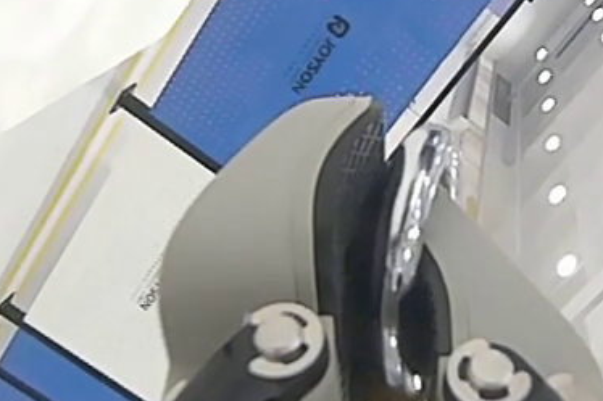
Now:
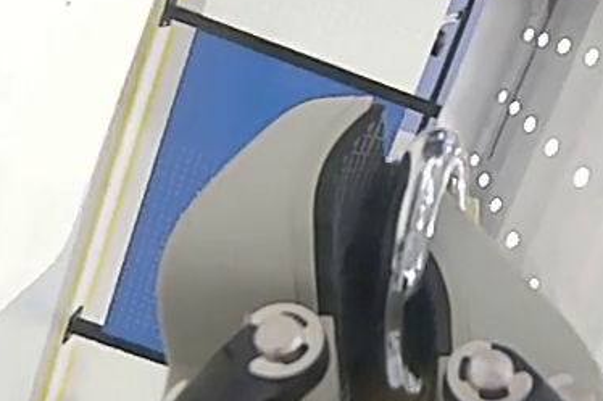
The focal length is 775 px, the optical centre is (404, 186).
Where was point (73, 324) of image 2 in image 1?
[123, 98]
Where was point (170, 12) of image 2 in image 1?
out of view
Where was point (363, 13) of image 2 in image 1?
out of view
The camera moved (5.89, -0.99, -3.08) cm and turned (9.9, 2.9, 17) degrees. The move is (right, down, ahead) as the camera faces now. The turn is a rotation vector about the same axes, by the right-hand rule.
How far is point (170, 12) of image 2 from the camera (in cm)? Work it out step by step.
In image 1: out of view, so can't triangulate
Depth by eye ≈ 330.1 cm
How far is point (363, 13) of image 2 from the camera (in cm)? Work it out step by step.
In image 1: out of view, so can't triangulate
Depth by eye ≈ 329.4 cm
